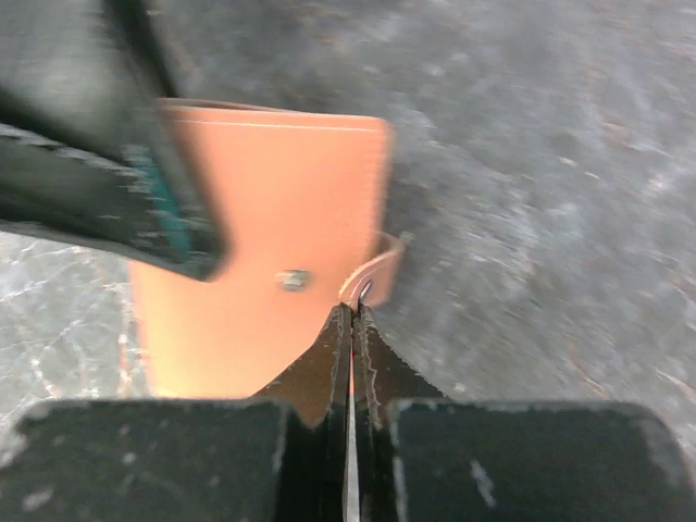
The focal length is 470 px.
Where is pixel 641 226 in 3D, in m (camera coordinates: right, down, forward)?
(0.125, -0.015, 0.197)

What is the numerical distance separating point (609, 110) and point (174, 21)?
185 millimetres

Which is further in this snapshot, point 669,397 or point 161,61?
point 669,397

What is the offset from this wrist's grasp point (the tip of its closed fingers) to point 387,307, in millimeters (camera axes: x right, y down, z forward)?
(16, 3, 59)

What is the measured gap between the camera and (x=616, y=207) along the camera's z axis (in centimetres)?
19.6

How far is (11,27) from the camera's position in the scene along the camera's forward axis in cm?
9.4

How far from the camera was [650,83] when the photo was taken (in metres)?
0.189

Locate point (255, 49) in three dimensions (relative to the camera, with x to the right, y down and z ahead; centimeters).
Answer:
(-3.9, -8.9, 19.7)

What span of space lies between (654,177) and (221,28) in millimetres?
192

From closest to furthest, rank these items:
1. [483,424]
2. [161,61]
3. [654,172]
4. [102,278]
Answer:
1. [483,424]
2. [161,61]
3. [654,172]
4. [102,278]

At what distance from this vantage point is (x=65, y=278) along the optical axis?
0.710 ft

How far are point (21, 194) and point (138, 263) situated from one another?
38 mm

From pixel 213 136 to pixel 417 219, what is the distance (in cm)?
10.5

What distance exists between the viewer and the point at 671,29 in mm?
185

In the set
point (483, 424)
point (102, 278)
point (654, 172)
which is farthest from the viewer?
point (102, 278)

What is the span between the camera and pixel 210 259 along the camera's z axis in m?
0.135

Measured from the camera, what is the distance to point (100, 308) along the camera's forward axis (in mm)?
217

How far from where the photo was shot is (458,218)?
0.201 metres

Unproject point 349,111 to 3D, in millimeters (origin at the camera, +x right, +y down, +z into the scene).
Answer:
(1, -63, 198)

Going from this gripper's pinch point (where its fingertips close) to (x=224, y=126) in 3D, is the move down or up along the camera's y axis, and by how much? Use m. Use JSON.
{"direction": "up", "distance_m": 0.051}

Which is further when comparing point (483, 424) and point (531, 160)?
point (531, 160)

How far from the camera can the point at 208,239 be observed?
0.430 ft

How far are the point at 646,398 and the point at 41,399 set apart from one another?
0.923 ft

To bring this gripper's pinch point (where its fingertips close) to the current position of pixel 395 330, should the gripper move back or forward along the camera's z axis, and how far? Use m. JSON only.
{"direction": "forward", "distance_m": 0.060}

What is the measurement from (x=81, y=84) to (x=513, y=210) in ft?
0.532

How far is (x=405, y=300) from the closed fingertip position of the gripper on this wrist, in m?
0.063
